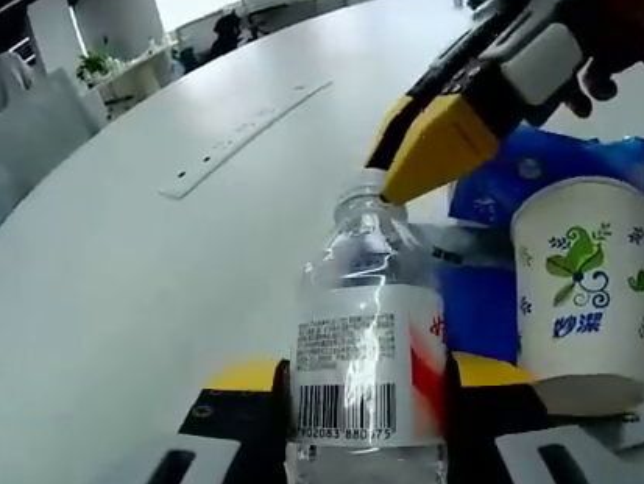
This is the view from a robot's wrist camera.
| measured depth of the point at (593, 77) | 0.114 m |
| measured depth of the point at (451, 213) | 0.174 m |
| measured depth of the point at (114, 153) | 0.485 m |
